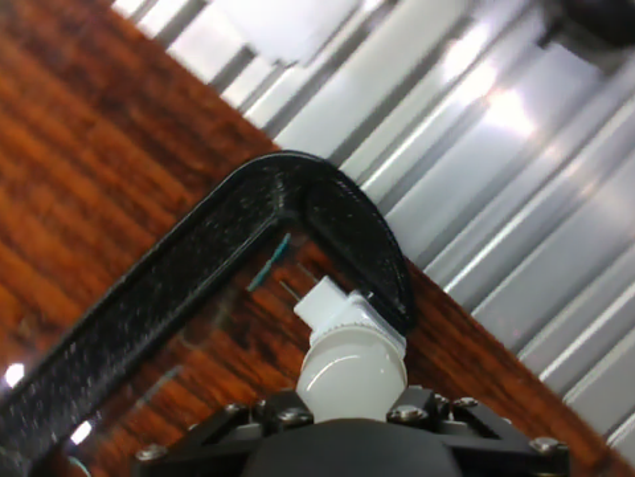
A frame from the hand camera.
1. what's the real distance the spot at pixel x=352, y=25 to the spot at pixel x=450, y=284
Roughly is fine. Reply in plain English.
Close to 164 millimetres.
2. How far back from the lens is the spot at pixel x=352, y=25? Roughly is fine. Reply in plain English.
It's about 349 millimetres away.
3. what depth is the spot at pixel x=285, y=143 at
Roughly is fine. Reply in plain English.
About 357 millimetres.
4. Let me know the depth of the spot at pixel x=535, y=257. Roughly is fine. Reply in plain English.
Approximately 354 millimetres.
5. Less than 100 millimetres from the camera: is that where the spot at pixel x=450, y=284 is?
no
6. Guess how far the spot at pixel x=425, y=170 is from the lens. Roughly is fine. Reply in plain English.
Close to 354 millimetres.
